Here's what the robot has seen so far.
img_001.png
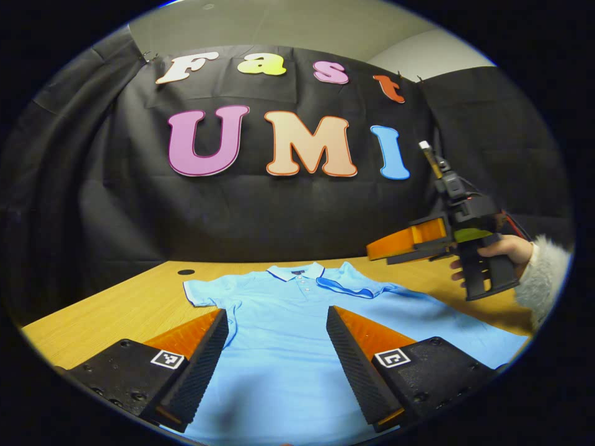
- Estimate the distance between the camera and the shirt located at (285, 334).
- Around 8.6 inches
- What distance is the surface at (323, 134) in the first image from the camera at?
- Around 26.1 inches
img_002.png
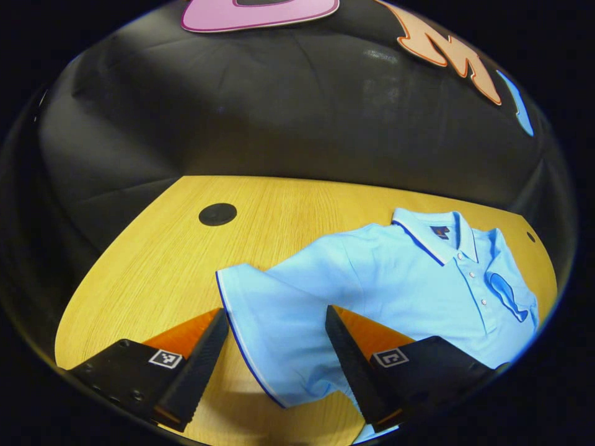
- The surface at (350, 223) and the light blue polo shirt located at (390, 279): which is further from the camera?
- The surface at (350, 223)
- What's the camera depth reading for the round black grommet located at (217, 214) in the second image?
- Around 9.2 inches
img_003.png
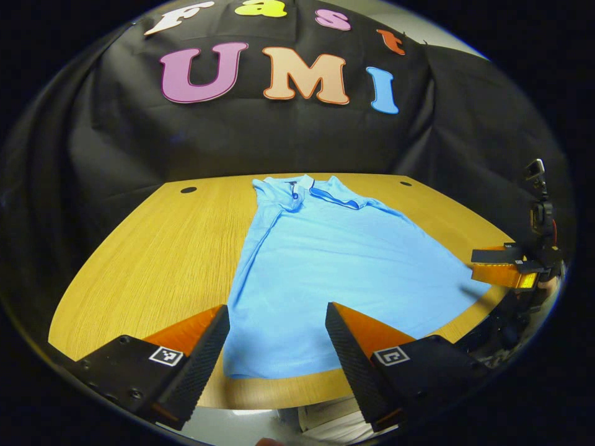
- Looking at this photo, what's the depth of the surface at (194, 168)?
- Around 24.9 inches
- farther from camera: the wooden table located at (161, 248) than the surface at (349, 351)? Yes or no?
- Yes
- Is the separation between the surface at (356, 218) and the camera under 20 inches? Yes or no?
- Yes
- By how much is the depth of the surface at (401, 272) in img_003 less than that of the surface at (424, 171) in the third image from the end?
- 18.6 inches
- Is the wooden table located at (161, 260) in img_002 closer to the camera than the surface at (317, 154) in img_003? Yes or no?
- Yes
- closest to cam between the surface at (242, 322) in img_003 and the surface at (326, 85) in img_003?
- The surface at (242, 322) in img_003
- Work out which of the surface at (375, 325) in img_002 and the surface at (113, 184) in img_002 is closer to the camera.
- The surface at (375, 325) in img_002
